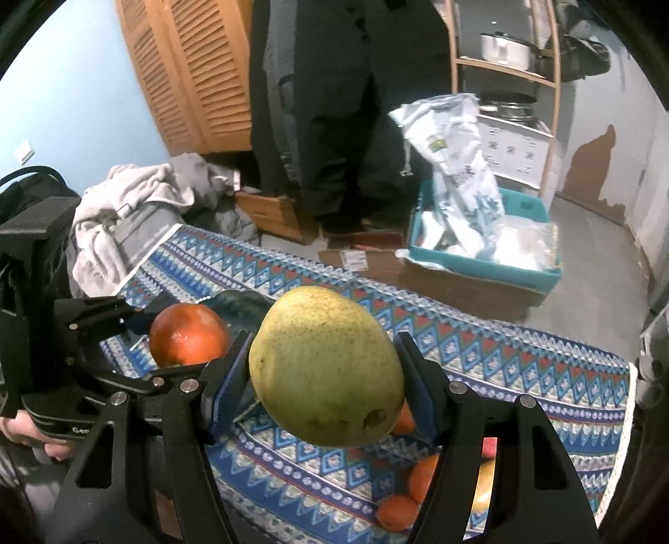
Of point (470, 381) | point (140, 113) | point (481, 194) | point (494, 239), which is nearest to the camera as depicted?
point (470, 381)

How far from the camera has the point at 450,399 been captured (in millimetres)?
65

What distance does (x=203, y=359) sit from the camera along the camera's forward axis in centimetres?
14.5

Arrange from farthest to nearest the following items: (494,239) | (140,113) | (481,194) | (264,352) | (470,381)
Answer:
(140,113) → (481,194) → (494,239) → (470,381) → (264,352)

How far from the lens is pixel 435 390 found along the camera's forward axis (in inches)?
2.75

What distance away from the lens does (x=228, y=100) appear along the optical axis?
66.5cm

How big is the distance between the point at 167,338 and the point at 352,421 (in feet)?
0.427

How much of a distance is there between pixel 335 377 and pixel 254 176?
1.135 meters

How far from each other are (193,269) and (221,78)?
0.607m

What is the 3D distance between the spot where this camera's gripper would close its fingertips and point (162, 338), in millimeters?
109

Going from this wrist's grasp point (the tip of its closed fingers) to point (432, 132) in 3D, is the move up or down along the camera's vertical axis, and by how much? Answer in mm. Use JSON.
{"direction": "up", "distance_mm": 300}

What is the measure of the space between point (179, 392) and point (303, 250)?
3.238 ft

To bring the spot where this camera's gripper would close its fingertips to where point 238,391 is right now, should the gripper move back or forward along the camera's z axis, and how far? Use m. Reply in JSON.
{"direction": "back", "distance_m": 0.044}

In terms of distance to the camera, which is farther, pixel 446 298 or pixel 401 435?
pixel 446 298

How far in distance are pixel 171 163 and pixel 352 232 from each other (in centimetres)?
74.8

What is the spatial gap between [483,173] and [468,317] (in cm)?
38.3

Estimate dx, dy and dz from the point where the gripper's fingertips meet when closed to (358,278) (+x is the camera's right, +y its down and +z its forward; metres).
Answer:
(0.055, -0.024, 0.282)

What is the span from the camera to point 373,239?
825 millimetres

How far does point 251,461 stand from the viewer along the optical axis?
0.249 metres

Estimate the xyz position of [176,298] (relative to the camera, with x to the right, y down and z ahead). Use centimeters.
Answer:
(-32.5, 6.3, 50.4)

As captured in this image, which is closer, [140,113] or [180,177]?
[180,177]

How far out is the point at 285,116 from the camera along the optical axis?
529 mm

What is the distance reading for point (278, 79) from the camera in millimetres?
464

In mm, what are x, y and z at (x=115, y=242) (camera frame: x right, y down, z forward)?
(-568, -78, 533)

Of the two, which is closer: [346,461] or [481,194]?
[346,461]

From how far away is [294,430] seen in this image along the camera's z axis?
0.272 feet

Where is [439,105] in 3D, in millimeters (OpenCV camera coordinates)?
(233, -333, 405)
